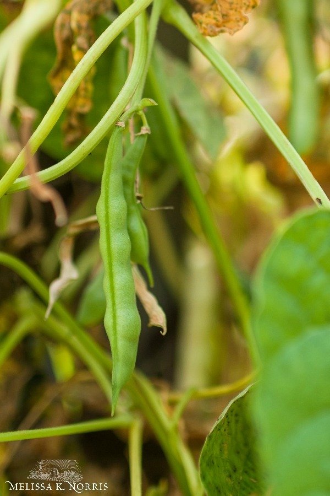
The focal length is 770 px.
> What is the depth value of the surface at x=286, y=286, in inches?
About 9.7 inches
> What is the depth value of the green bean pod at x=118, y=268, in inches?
About 11.0 inches
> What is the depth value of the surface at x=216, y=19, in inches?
About 12.7 inches
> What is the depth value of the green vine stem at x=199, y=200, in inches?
About 15.0 inches
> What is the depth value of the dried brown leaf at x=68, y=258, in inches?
About 13.2 inches
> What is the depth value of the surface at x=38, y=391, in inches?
About 17.9 inches
